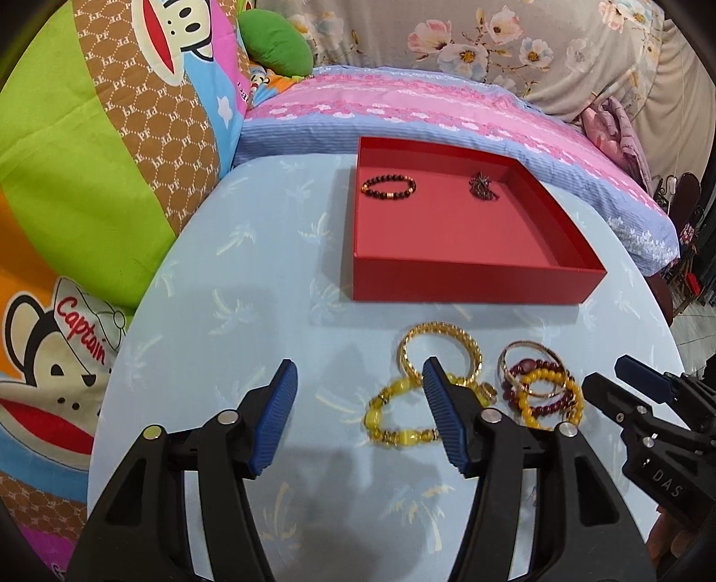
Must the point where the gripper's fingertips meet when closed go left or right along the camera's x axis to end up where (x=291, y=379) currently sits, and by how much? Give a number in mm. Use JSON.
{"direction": "left", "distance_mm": 28}

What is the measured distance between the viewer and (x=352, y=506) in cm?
12.5

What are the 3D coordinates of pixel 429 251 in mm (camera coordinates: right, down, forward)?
(68, -37, 256)

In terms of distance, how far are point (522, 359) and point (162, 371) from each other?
28.4 cm

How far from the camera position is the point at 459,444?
6.8cm

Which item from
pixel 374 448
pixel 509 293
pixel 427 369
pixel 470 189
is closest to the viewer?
pixel 427 369

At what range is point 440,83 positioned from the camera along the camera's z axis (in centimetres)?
78.8

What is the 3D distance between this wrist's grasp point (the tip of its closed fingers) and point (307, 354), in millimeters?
68

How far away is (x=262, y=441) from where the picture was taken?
0.233 feet

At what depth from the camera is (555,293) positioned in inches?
8.10

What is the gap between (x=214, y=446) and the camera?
5.9 cm

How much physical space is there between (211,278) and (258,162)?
9.78 inches

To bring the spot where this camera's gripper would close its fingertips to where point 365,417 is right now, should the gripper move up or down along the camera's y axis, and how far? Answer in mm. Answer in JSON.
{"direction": "down", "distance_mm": 45}

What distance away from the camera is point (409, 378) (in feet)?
0.575

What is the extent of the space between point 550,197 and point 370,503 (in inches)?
14.21

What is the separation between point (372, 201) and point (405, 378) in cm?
20.7

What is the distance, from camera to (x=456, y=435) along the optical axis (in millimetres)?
72

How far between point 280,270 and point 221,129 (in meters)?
0.276

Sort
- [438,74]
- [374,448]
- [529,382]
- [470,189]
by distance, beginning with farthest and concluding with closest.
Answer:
[438,74], [470,189], [529,382], [374,448]

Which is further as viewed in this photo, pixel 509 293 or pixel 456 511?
pixel 509 293

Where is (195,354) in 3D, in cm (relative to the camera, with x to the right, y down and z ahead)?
(-12.5, 4.9, 18.1)

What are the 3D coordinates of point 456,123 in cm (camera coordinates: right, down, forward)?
(19.8, -33.9, 45.7)

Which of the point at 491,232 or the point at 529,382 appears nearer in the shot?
the point at 529,382

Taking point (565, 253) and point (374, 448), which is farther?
point (565, 253)

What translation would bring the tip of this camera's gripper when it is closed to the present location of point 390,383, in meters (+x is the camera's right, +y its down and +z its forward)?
(0.022, 0.027, 0.047)

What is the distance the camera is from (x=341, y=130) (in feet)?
1.342

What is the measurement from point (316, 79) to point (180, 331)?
0.907 m
